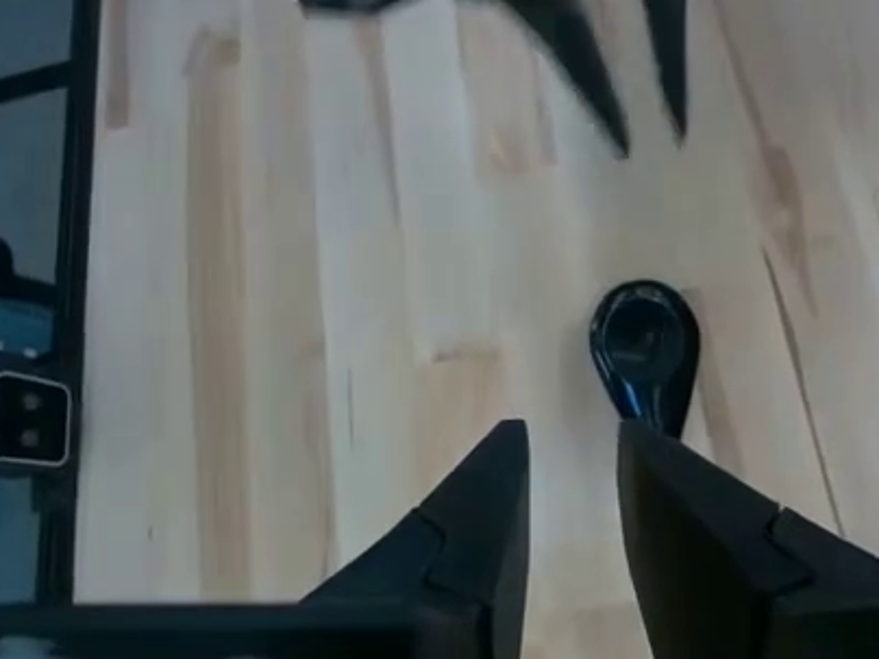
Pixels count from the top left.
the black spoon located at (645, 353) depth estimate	32 cm.
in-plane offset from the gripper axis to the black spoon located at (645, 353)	5 cm to the right, 6 cm down.
